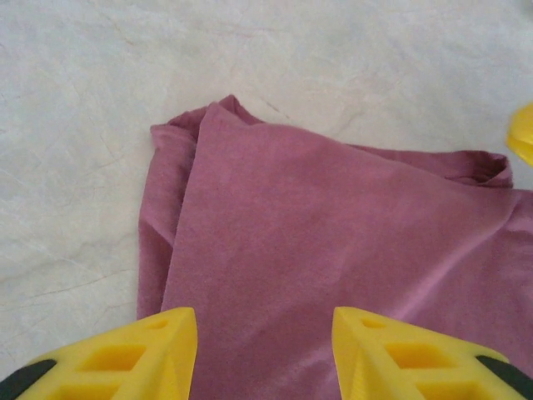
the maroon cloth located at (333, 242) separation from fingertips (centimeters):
10
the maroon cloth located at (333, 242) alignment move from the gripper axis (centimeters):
4 right and 3 down
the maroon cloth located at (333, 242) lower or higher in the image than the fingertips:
higher
